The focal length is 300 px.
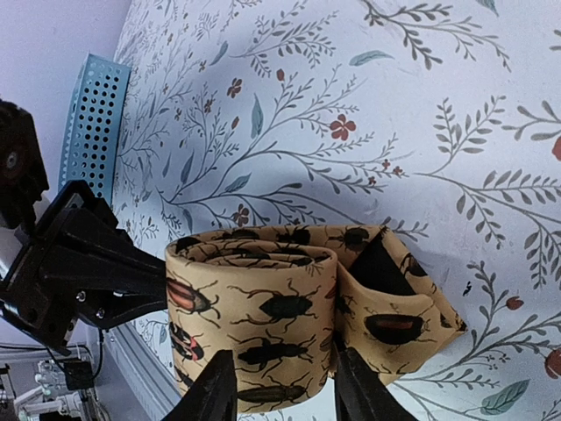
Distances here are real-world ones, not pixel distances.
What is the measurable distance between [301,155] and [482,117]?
0.094 m

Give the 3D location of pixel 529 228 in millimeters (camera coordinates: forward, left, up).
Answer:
(83, -90, -7)

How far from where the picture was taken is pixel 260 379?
98mm

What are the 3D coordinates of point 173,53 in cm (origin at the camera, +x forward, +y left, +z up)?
(30.3, 12.8, 18.1)

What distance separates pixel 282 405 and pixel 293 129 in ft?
0.456

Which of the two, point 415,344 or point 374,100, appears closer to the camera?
point 415,344

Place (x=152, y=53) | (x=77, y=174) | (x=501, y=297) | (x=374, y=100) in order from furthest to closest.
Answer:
(x=77, y=174), (x=152, y=53), (x=374, y=100), (x=501, y=297)

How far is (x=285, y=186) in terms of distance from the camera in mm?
168

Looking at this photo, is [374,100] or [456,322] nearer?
[456,322]

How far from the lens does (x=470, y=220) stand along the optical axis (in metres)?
0.100

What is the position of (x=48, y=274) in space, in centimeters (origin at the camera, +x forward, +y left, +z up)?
(11.4, 11.5, -3.3)

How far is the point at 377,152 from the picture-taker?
12.9 centimetres

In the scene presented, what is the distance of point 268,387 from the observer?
98mm

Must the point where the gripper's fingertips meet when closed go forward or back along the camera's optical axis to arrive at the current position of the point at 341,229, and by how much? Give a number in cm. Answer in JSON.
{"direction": "forward", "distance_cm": 4.1}

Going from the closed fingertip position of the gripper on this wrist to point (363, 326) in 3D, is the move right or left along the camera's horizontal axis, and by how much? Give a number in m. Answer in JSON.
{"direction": "right", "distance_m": 0.028}

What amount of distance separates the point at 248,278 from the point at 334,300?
0.036 m

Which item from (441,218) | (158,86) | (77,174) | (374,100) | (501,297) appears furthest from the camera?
(77,174)

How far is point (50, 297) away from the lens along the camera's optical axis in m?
0.121

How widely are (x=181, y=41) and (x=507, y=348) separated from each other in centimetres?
37.9

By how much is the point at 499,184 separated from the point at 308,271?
0.078 metres

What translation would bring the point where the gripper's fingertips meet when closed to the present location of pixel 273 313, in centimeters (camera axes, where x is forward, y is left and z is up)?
(0.1, 0.4, 1.8)

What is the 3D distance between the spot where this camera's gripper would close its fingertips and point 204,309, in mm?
33

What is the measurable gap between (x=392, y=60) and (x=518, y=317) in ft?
0.404

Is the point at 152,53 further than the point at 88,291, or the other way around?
the point at 152,53

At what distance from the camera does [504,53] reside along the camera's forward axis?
87 millimetres

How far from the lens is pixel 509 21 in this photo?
8.3 centimetres

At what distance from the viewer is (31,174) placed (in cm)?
10.4
